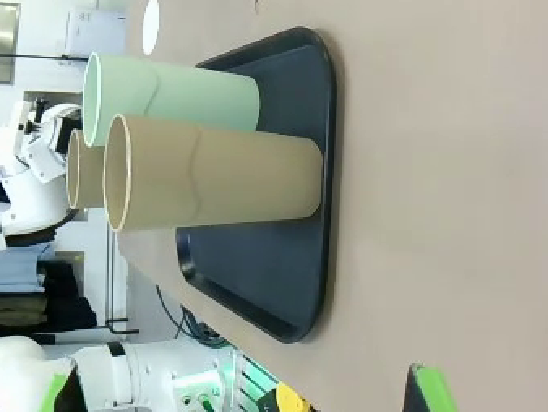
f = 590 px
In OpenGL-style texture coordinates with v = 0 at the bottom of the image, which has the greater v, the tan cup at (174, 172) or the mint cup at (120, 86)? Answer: The mint cup
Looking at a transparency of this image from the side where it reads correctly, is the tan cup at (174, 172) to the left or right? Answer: Left
